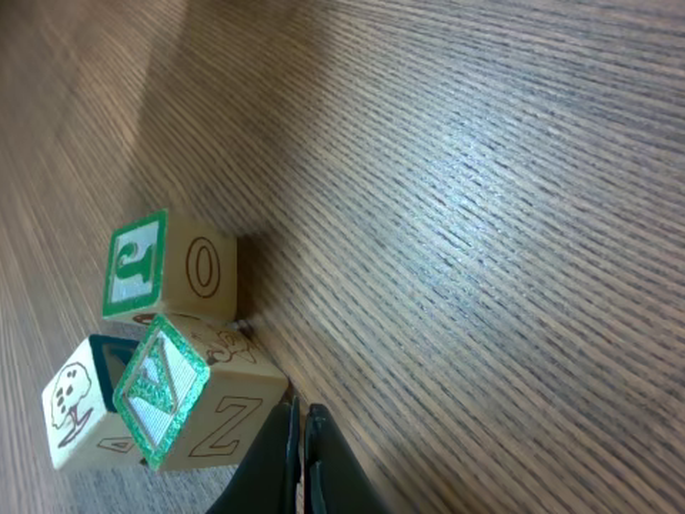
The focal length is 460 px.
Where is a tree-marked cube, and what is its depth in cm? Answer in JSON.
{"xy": [201, 386], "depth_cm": 10.8}
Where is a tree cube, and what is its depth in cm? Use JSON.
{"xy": [92, 441], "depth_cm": 13.4}
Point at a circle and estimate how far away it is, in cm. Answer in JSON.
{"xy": [201, 259], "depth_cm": 14.2}
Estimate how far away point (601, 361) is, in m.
0.09
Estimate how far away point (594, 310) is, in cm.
9.0
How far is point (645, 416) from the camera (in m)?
0.08
